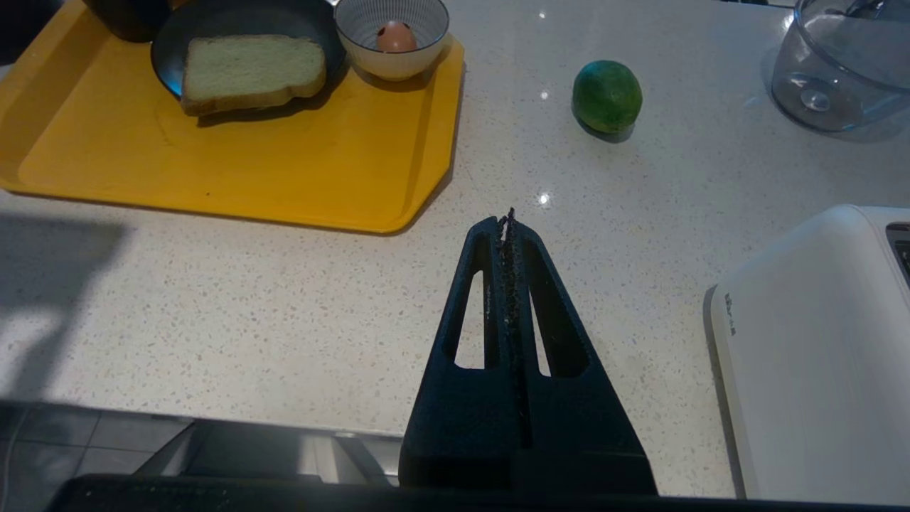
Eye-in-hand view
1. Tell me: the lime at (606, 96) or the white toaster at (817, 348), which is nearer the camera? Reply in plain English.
Looking at the lime at (606, 96) and the white toaster at (817, 348), the camera sits closer to the white toaster.
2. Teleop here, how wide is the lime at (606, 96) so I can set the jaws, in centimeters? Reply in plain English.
A grasp on the lime at (606, 96) requires a jaw opening of about 7.1 centimeters.
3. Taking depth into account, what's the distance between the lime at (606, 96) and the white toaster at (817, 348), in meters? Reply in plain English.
The direct distance between the lime at (606, 96) and the white toaster at (817, 348) works out to 0.278 meters.
